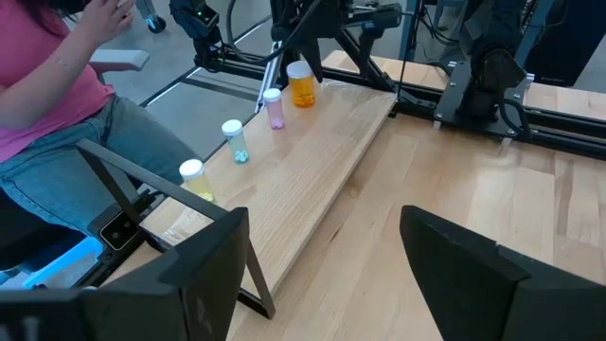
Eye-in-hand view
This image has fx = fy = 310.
How far is the small bottle at pixel (232, 126) from the end effector fingertips, in centimeters? Just the number. 32.7
